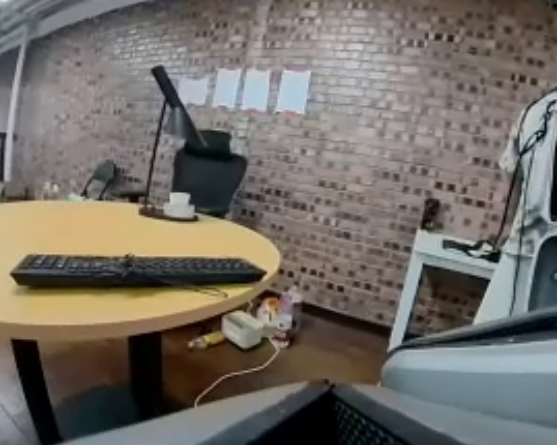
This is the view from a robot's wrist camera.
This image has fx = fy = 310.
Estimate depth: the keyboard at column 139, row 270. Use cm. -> 52.3cm.
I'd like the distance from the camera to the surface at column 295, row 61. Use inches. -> 80.5in.
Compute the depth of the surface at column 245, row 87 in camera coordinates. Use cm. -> 223.2cm.
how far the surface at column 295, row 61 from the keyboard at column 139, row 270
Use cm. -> 196.8cm.
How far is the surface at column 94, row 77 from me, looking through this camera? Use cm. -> 303.2cm.
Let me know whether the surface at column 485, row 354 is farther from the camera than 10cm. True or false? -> False.
